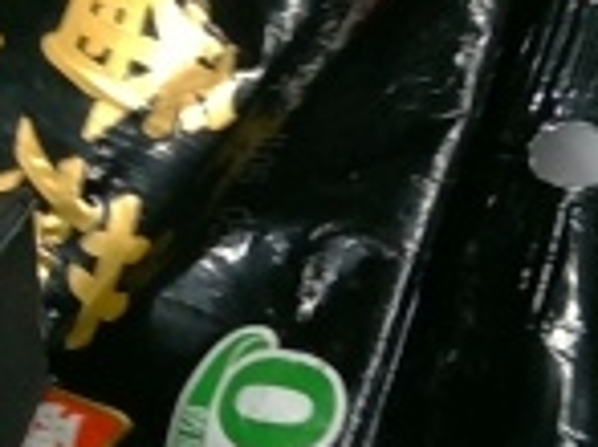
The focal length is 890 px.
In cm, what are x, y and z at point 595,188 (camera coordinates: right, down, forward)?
(2.9, -0.3, 8.7)

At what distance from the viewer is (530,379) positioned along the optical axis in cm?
8.1

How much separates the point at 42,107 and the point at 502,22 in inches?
2.08

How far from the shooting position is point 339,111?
93 millimetres

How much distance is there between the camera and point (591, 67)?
0.298ft

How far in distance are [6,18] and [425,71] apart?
0.06 metres

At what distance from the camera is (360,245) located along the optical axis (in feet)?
0.28

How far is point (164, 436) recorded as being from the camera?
0.09 metres

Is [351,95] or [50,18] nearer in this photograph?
[351,95]

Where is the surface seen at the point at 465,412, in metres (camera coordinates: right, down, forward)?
(0.015, 0.017, 0.082)

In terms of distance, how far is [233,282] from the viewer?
0.284 feet

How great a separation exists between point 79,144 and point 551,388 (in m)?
0.06

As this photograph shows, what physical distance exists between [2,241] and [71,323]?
0.01 metres

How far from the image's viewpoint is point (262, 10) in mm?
104

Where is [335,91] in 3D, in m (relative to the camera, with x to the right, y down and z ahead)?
(0.004, -0.014, 0.094)

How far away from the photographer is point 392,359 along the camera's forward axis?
0.272 feet

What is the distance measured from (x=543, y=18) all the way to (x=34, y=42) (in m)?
0.06

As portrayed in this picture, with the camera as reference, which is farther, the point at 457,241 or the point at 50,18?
the point at 50,18

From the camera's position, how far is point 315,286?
0.09 metres
